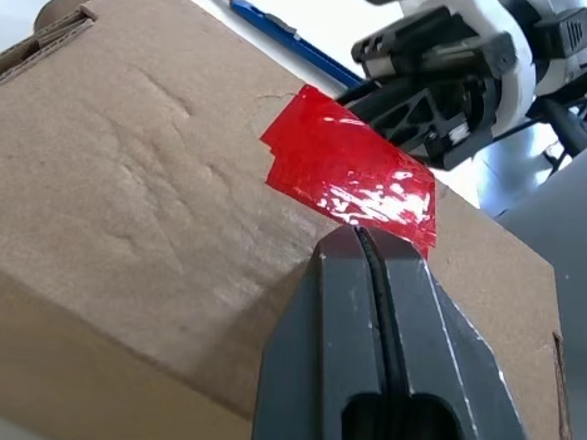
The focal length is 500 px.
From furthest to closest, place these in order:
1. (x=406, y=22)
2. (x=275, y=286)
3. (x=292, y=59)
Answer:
(x=292, y=59) → (x=406, y=22) → (x=275, y=286)

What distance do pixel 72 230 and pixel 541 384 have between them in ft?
0.37

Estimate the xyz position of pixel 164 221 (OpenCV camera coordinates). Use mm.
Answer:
(-26, 0, 102)

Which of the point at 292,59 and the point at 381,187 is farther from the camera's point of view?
the point at 292,59

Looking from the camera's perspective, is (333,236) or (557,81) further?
(557,81)

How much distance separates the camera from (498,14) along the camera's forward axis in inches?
7.08

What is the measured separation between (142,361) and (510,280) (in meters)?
0.11

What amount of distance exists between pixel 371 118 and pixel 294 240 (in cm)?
9.7

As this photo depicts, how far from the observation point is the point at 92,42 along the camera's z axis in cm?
10.0

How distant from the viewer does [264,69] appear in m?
0.13

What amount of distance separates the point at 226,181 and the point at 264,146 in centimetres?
1.3

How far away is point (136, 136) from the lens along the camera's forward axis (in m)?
0.10

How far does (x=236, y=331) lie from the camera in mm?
95

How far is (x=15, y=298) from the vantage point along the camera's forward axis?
0.254 feet

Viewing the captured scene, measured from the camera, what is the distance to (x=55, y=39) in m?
0.10

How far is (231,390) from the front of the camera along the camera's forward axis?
0.259 ft

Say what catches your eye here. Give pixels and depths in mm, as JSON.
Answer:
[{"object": "blue cutter", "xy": [283, 25], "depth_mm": 374}]

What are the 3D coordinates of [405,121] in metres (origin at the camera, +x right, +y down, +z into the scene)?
(0.045, -0.040, 0.197)
